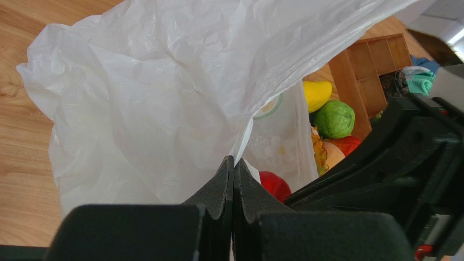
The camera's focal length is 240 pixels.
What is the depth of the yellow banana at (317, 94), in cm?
43.7
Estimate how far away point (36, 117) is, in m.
0.284
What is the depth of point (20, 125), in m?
0.277
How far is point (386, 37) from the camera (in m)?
0.584
